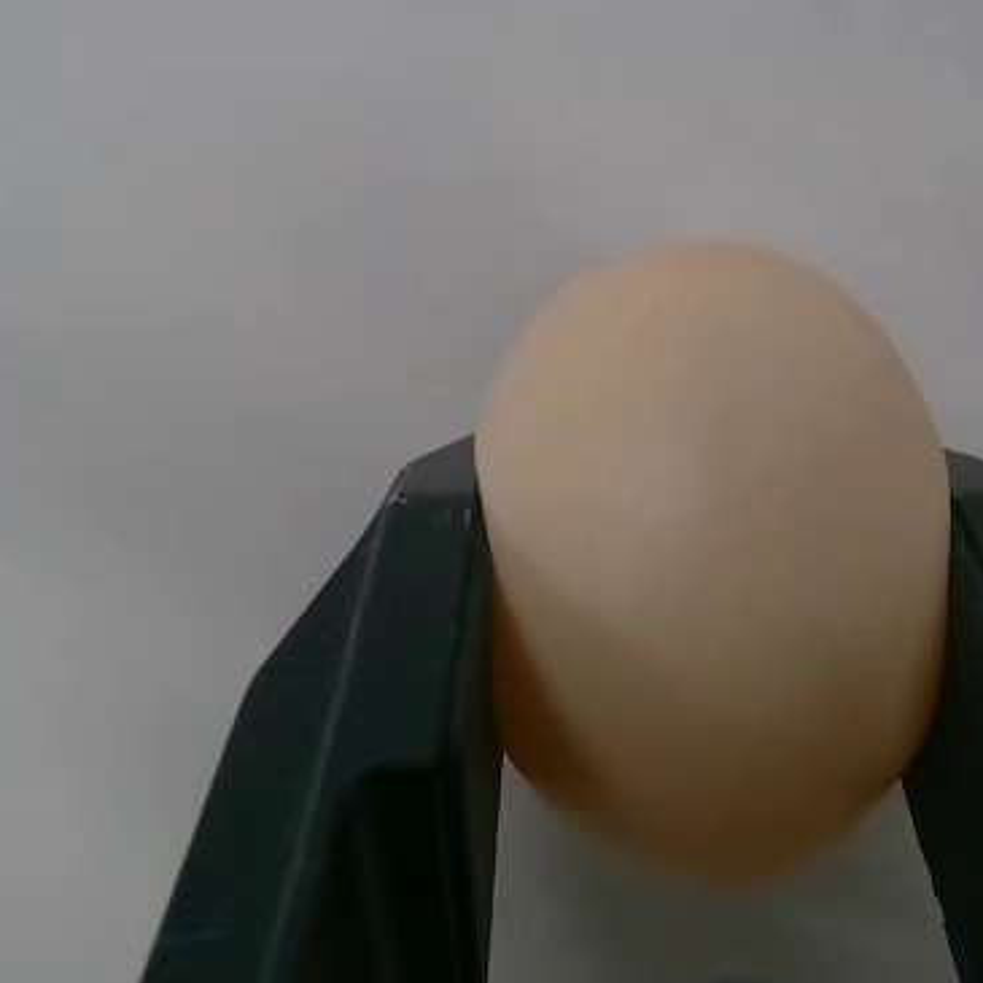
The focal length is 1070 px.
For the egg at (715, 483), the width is 3.0 centimetres.
